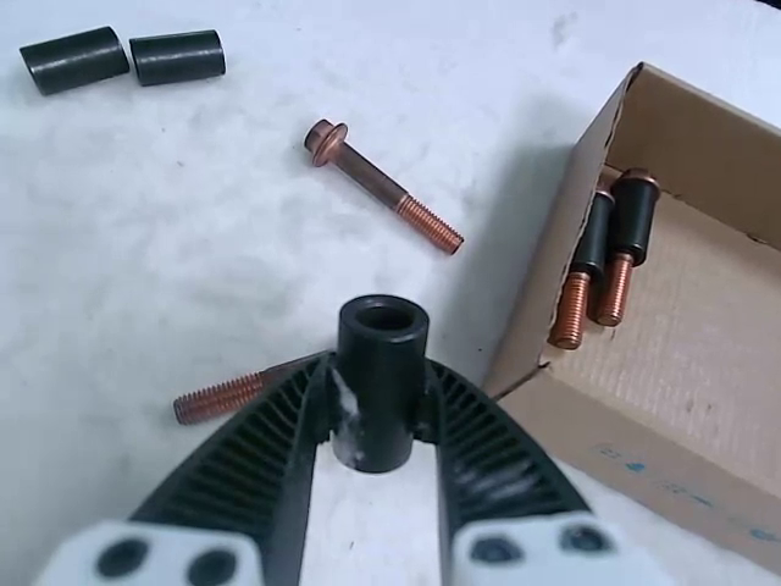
the cardboard box depth (from camera): 0.22 meters
gripper opening for the upright black sleeve: 0.02 meters
estimated 3D distance, the upright black sleeve at pixel (381, 397) to the cardboard box at pixel (683, 366): 0.16 meters
range to the upright black sleeve: 0.12 meters
